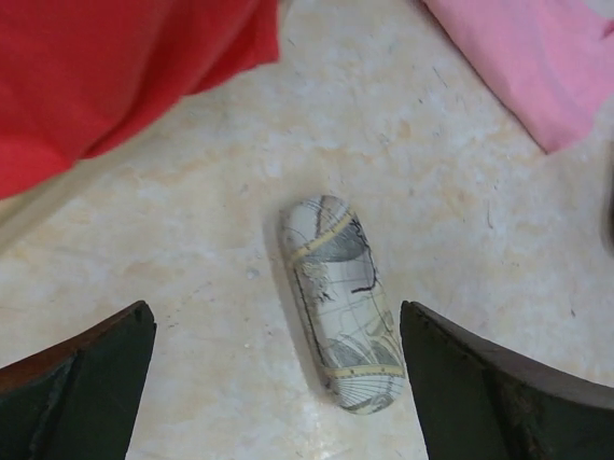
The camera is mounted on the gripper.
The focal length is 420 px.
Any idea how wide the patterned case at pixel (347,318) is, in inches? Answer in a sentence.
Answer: To fit around the patterned case at pixel (347,318), the fingers should spread 2.5 in.
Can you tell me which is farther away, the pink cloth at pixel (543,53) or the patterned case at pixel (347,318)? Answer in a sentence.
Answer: From the camera's viewpoint, the farther of the pink cloth at pixel (543,53) and the patterned case at pixel (347,318) is the pink cloth.
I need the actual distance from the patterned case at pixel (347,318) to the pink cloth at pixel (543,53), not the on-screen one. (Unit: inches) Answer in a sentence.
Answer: The straight-line distance between the patterned case at pixel (347,318) and the pink cloth at pixel (543,53) is 14.3 in.
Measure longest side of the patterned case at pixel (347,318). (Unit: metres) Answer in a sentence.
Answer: Taking its longest dimension, the patterned case at pixel (347,318) measures about 0.154 m.
